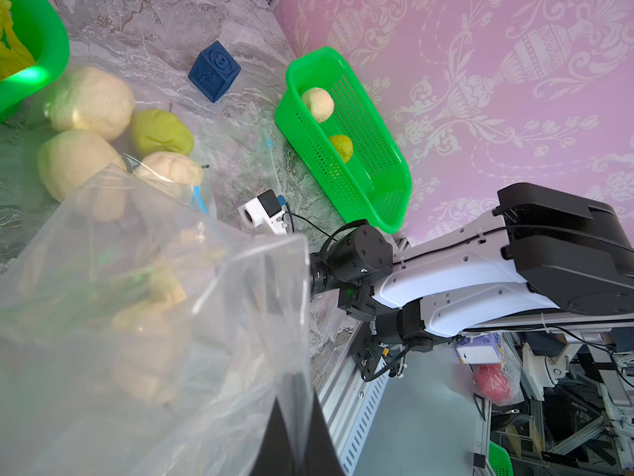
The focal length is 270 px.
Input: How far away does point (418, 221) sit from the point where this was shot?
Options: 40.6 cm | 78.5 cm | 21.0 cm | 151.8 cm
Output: 78.5 cm
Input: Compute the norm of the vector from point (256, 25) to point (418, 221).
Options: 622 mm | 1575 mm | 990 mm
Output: 622 mm
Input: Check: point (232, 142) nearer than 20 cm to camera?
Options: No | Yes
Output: No
